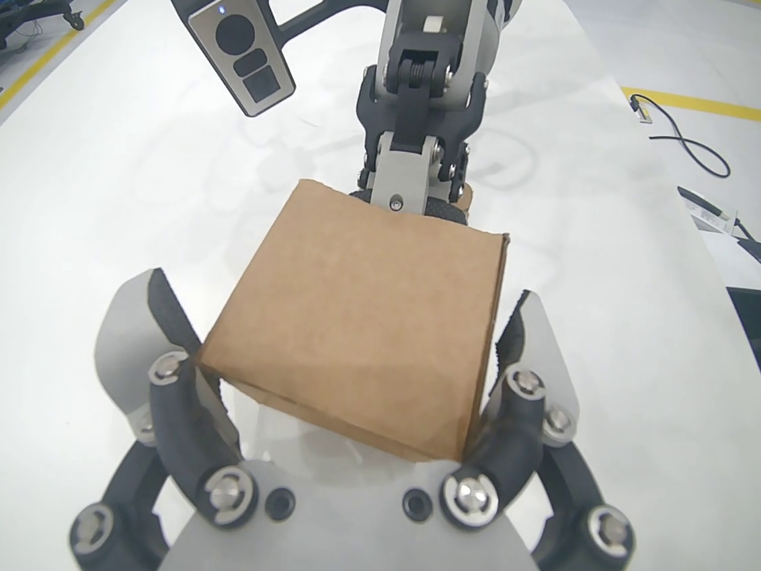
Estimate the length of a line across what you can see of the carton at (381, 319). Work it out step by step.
Actual span ≈ 7.9 cm
Edges: (247, 268), (486, 359)
Apparent span = √((486 - 247)² + (359 - 268)²) = 256 px
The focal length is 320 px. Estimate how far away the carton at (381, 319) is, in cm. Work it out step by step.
Depth = focal length × actual span / apparent span = 320 × 7.9 / 256 = 9.9 cm
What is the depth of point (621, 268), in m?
0.204
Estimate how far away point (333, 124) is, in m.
0.270
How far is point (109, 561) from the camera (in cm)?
5.4
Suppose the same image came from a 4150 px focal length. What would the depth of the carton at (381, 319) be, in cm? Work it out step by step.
Depth = focal length × actual span / apparent span = 4150 × 7.9 / 256 = 128.1 cm
